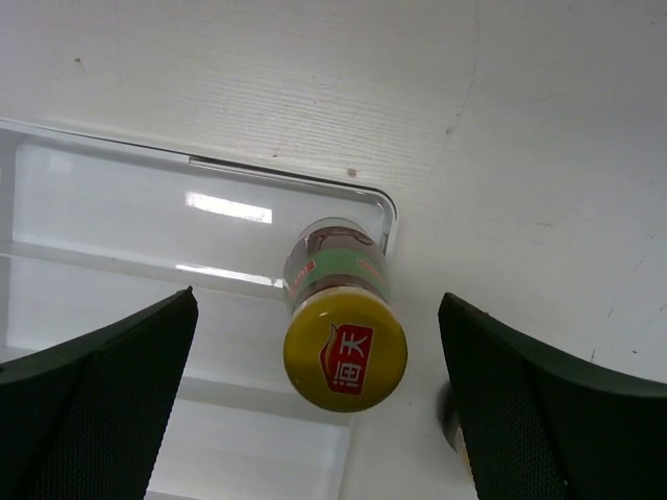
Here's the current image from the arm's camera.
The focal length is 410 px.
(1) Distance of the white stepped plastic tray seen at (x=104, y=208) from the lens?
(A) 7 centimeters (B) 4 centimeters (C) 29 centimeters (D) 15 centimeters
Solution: (C)
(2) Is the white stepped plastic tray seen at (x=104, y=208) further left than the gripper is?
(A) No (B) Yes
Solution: (B)
